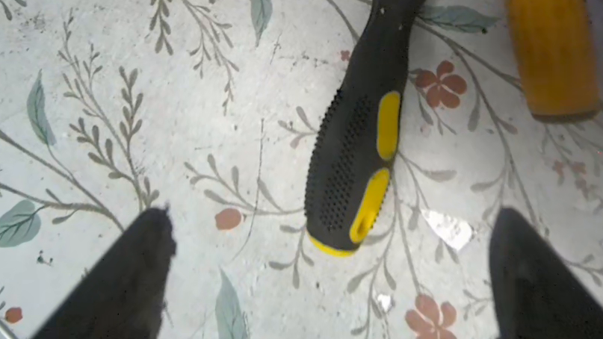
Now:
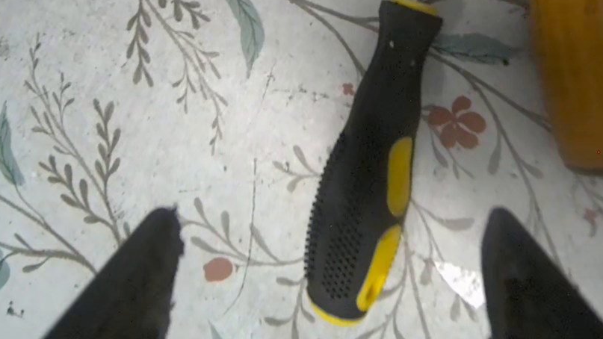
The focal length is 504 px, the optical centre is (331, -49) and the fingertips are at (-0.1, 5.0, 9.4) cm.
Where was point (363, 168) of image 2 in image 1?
[356, 118]
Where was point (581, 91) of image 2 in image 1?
[545, 49]
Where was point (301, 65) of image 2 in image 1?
[304, 34]
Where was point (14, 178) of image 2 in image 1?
[47, 139]
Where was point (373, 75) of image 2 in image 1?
[365, 40]
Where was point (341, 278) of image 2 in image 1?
[336, 212]
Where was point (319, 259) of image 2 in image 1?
[317, 201]
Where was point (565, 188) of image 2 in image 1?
[536, 143]
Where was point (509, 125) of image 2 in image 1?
[486, 86]
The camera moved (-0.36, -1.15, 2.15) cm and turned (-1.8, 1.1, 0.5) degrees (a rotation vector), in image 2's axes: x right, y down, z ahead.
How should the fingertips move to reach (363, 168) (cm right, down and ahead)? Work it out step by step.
Same point in image 1: (356, 118)
Lens distortion: small
Without the rotation = (356, 118) rotated by (1.8, -1.1, -0.5) degrees = (347, 100)
Parallax in y = 100 - 168 = -68 px
Pixels from centre = 100 - (-49) = 149 px
Depth = (focal length * move down - pixels from centre * move ahead) / parallax = (504 * (-1.15) - 149 * 2.15) / (-68) = (-579.6 - 320.35) / (-68) = -899.95 / (-68) = 13.2 cm
Right of the camera: about 0.8 cm
Down from the camera: about 5.3 cm
Offset = (right, down, depth) - fingertips = (0.8, 5.3, 13.2) - (-0.1, 5.0, 9.4) = (0.9, 0.3, 3.8) cm
Between the fingers? no
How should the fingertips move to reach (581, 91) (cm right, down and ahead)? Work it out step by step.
Same point in image 1: (545, 49)
Lens distortion: small
Without the rotation = (545, 49) rotated by (1.8, -1.1, -0.5) degrees = (533, 30)
Parallax in y = 30 - 91 = -61 px
Pixels from centre = 30 - (-49) = 79 px
Depth = (focal length * move down - pixels from centre * move ahead) / parallax = (504 * (-1.15) - 79 * 2.15) / (-61) = (-579.6 - 169.85) / (-61) = -749.45 / (-61) = 12.3 cm
Right of the camera: about 6.1 cm
Down from the camera: about 3.2 cm
Offset = (right, down, depth) - fingertips = (6.1, 3.2, 12.3) - (-0.1, 5.0, 9.4) = (6.2, -1.8, 2.9) cm
Between the fingers? no
